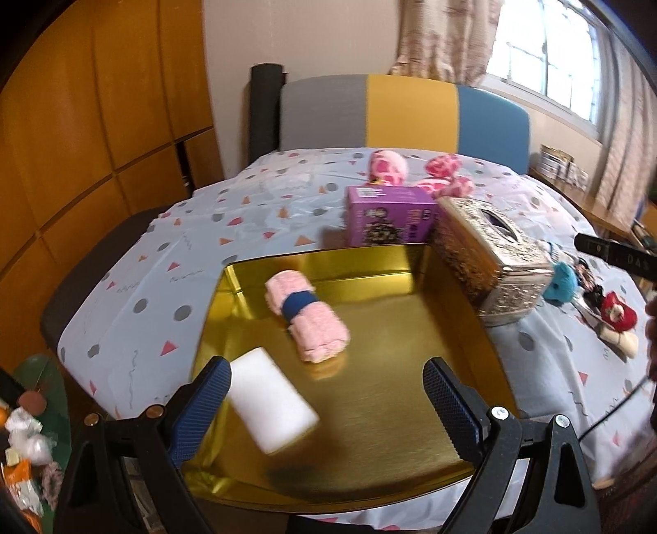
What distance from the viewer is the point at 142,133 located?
68.2 cm

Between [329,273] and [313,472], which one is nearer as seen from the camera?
[313,472]

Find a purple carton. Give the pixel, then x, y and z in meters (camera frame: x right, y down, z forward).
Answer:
[390,217], at (0.084, -0.091, 0.317)

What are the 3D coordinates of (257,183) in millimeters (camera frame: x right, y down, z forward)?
(-184, -277, 619)

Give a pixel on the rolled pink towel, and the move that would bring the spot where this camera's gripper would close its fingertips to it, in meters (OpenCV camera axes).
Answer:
(307,316), offset (-0.019, -0.005, 0.124)

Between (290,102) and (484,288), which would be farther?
(290,102)

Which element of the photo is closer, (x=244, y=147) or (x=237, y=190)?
(x=237, y=190)

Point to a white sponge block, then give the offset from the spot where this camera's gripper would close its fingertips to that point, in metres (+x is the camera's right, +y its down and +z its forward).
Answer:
(274, 401), offset (-0.046, 0.067, 0.074)

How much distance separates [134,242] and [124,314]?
29.3 cm

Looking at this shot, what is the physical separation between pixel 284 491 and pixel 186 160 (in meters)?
1.325

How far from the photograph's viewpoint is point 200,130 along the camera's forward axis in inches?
41.16

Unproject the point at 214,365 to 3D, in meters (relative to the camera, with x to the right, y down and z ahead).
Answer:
(-0.048, 0.034, 0.097)

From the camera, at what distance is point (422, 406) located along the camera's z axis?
0.213 metres

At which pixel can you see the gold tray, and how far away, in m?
(390, 402), 0.220 m

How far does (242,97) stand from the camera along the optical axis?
1.044 m

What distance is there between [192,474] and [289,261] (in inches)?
10.44

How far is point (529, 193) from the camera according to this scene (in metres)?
0.520

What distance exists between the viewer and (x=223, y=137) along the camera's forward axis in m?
1.223

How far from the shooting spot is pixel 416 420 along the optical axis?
0.667 feet

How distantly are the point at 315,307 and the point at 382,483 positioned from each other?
0.185 m

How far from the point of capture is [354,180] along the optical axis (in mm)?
612

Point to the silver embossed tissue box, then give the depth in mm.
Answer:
[488,254], 228 mm
